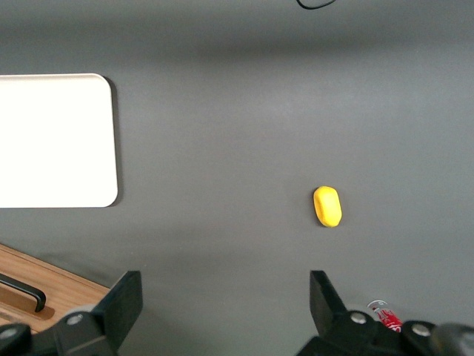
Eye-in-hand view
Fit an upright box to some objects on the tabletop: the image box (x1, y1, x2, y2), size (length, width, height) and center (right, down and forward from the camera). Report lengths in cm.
yellow computer mouse: [313, 186, 342, 227]; [7.8, 4.7, 4.2]; [17.7, 5.4, 56.5] cm

